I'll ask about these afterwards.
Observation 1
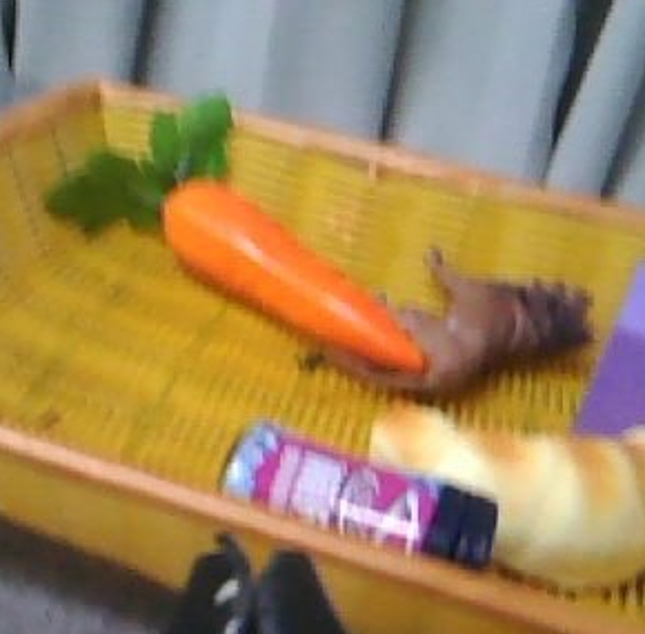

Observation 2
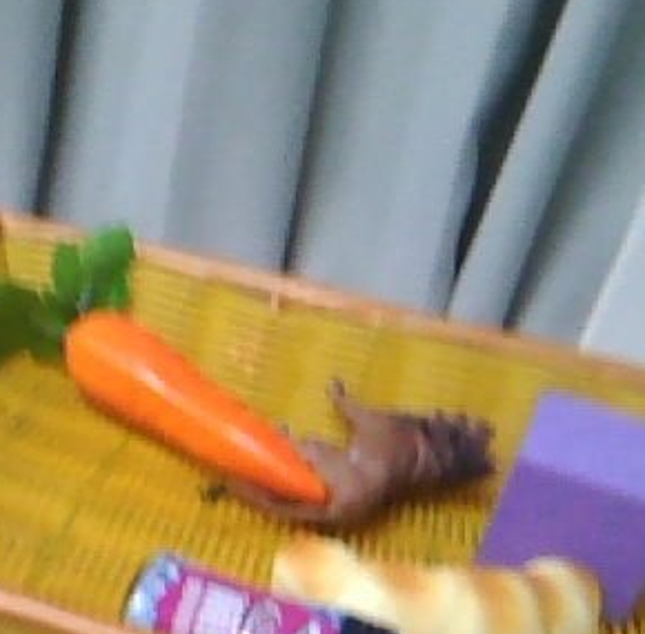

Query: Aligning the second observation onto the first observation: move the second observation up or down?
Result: up
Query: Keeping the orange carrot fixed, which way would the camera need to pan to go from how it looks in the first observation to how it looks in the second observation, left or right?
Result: right
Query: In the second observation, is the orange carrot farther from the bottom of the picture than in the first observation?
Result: no
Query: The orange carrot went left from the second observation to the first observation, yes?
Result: no
